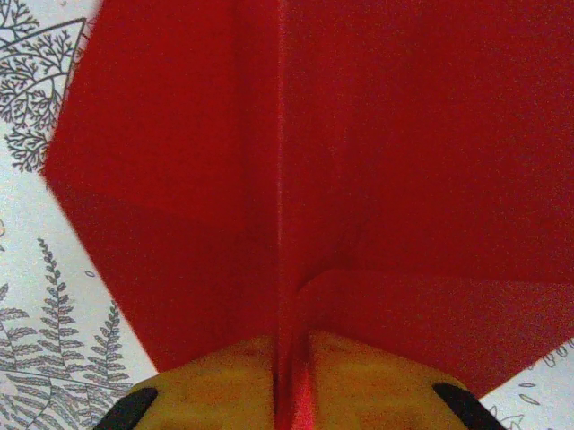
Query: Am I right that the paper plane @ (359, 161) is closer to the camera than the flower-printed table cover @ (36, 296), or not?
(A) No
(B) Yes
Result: (B)
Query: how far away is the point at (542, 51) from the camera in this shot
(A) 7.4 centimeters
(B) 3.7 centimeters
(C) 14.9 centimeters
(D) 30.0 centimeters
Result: (A)
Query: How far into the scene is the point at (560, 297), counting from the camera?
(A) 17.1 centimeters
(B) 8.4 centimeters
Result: (B)
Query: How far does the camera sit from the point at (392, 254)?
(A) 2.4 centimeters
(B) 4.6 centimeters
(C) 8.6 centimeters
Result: (C)
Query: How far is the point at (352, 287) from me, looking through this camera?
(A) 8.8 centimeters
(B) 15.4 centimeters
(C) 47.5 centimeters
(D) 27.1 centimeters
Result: (A)
